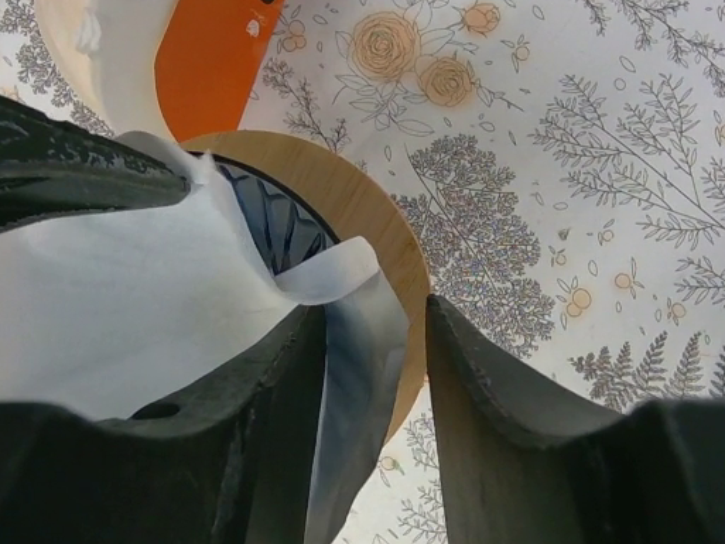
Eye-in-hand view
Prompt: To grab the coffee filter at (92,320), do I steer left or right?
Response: left

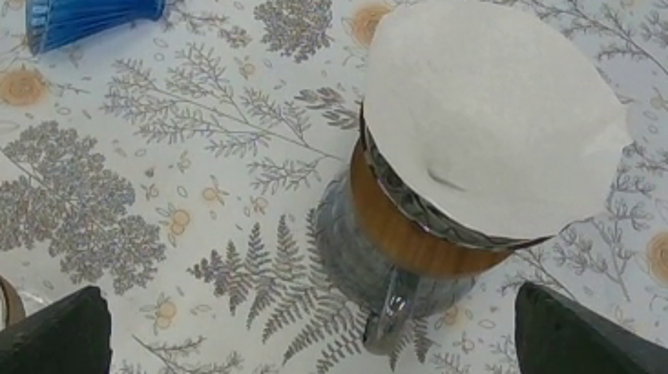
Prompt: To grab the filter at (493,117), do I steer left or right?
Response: right

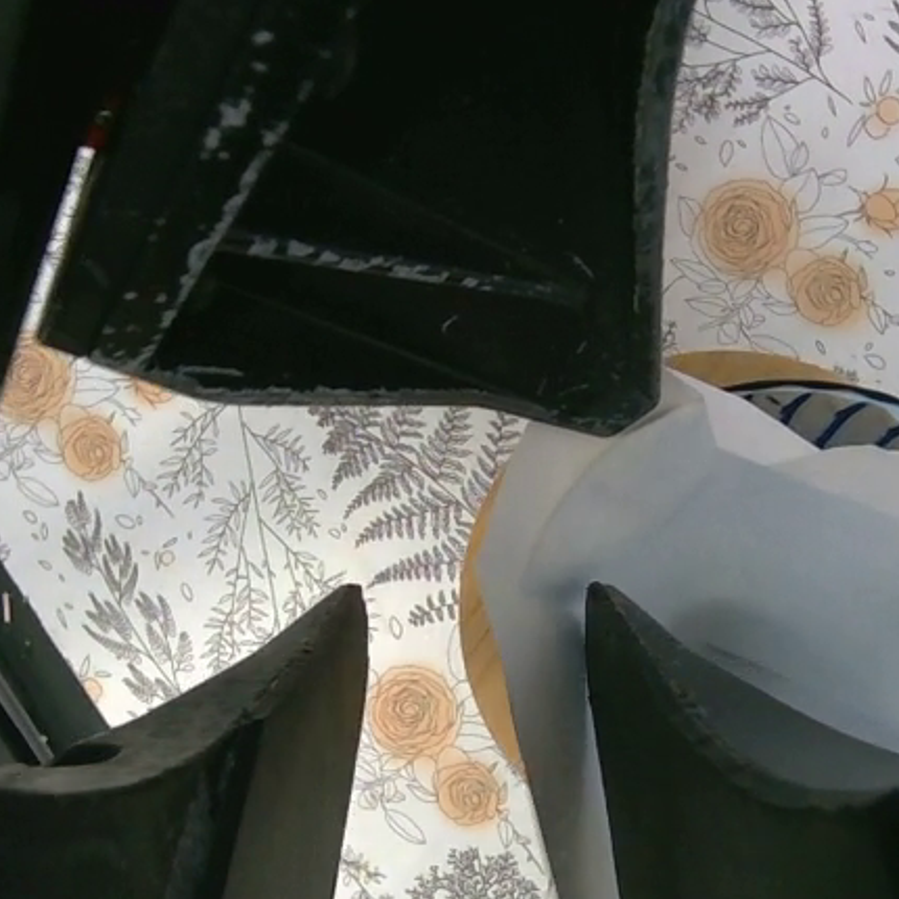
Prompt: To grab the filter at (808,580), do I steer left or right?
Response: right

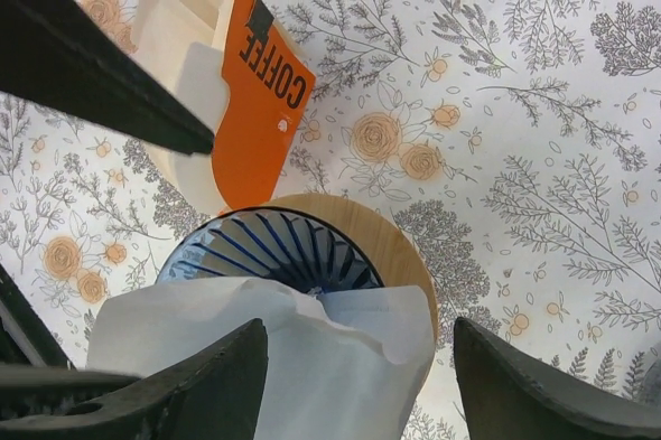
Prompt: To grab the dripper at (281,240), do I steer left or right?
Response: left

